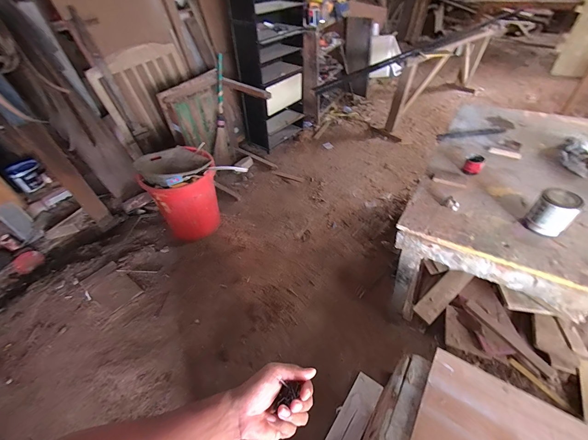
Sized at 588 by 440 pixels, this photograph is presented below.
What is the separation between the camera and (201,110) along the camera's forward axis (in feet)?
7.620

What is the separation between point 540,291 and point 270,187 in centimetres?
183.8

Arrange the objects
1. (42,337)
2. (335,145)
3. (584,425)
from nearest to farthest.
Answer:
1. (584,425)
2. (42,337)
3. (335,145)

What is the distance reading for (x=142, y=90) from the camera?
2307 millimetres

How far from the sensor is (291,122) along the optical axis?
280.9 cm

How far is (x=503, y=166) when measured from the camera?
1186mm

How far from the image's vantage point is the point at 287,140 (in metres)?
2.796

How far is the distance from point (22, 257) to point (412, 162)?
3.112m

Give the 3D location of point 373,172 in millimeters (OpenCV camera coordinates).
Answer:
(699, -417, 2423)

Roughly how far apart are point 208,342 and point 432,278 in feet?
4.214

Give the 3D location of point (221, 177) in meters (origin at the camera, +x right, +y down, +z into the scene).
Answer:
(-0.652, -0.387, 2.488)

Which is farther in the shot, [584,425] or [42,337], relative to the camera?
[42,337]

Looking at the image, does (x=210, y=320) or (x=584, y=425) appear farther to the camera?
(x=210, y=320)

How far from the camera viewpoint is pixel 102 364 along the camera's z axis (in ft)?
4.724

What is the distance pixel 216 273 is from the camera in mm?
1841

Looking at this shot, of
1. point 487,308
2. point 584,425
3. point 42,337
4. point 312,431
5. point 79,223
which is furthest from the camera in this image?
point 79,223

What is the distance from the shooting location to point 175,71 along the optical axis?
2.425 meters

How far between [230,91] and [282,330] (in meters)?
1.923

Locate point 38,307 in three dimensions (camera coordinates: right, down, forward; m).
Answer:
(-1.513, 0.516, 1.637)

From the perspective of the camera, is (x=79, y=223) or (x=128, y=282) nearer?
(x=128, y=282)

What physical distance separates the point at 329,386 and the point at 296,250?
856 millimetres

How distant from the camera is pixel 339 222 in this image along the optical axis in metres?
2.104

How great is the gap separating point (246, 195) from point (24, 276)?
158.9 centimetres
